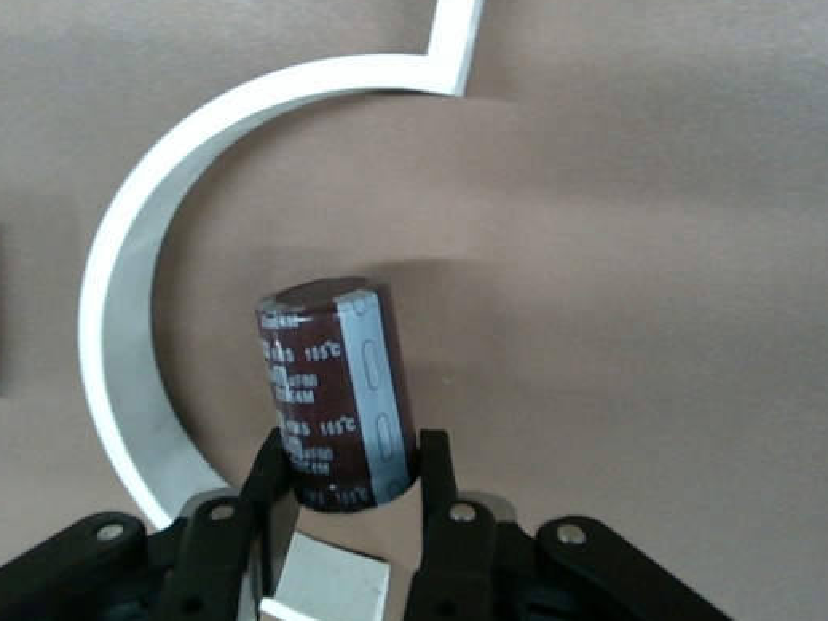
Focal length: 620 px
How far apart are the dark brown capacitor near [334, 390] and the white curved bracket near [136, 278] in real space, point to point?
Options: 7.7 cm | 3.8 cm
7.7 cm
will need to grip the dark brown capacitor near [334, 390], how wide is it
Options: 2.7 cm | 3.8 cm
2.7 cm
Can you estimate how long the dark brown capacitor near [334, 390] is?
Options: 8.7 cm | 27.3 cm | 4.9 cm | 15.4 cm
4.9 cm
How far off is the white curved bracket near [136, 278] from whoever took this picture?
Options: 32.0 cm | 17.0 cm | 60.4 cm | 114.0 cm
17.0 cm
